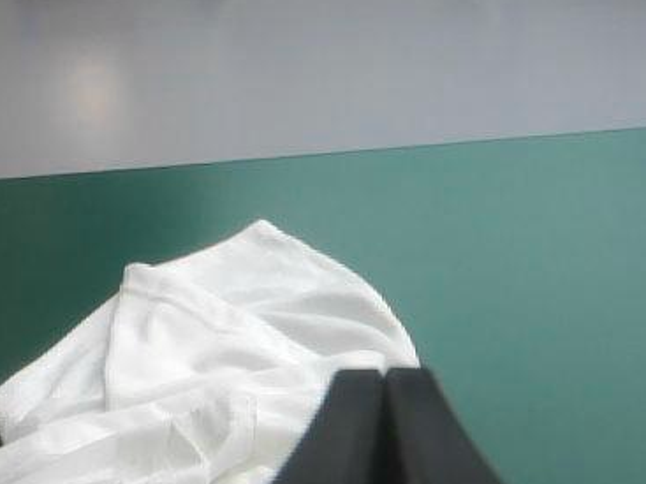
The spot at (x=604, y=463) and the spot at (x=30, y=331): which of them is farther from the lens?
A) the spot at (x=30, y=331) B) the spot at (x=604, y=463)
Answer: A
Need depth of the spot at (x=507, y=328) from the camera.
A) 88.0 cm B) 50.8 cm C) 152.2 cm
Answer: B
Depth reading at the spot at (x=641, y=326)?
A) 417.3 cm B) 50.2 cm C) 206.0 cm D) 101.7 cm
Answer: B
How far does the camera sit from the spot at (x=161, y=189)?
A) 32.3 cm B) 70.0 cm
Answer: B
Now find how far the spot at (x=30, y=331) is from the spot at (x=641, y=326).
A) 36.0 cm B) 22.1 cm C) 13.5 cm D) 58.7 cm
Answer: A
